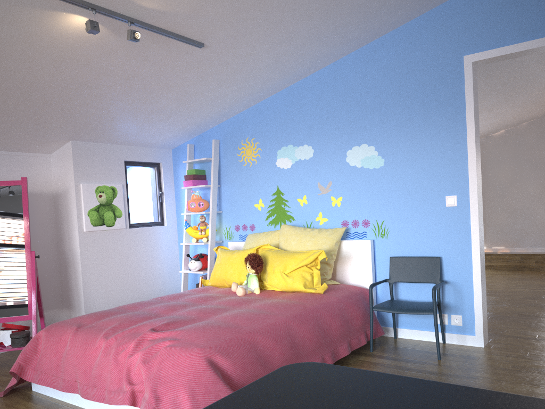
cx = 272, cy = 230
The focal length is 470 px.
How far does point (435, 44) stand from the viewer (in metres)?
3.53

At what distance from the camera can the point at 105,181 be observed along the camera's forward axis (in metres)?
4.57

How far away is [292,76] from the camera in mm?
4107

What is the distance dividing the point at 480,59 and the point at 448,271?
61.0 inches

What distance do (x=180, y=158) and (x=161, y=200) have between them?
0.51m

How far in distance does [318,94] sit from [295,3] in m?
1.20

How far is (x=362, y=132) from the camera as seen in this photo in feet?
12.9

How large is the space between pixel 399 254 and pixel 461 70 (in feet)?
4.78

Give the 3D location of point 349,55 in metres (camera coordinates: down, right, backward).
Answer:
(-1.46, 0.65, -3.93)

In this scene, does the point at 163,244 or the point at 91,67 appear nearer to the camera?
the point at 91,67

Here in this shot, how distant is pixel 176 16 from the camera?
282 centimetres

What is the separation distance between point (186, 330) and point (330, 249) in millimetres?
1632

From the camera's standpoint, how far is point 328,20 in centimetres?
331

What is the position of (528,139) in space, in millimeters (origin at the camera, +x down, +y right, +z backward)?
(-1718, 4850, -8937)

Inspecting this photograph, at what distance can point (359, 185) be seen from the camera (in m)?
3.97

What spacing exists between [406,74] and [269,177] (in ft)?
5.05

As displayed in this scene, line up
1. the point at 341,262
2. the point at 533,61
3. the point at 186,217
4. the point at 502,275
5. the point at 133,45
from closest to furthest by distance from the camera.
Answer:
the point at 133,45 < the point at 341,262 < the point at 186,217 < the point at 533,61 < the point at 502,275

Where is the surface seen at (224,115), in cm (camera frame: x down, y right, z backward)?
(-113, -47, -464)

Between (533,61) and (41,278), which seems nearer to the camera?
(41,278)

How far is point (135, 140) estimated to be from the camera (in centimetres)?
471

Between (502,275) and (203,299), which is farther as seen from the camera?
(502,275)

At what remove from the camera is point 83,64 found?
309 centimetres

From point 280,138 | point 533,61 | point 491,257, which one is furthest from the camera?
point 491,257
